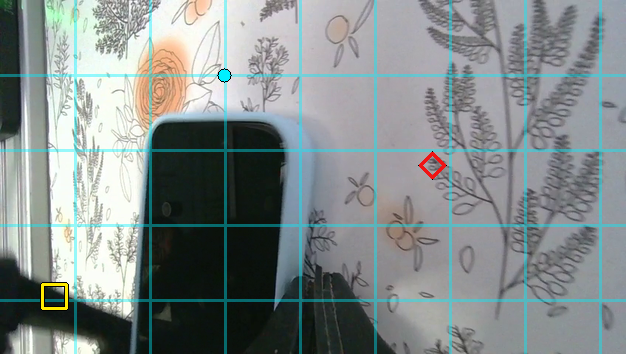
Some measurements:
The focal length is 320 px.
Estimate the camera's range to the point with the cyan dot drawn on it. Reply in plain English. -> It's 12.2 cm away.
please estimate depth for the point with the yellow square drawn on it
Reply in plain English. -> 10.1 cm or so.
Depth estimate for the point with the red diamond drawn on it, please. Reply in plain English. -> Its depth is about 8.3 cm.
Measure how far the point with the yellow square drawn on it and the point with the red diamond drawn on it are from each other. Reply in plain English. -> Roughly 12.3 cm in a straight line.
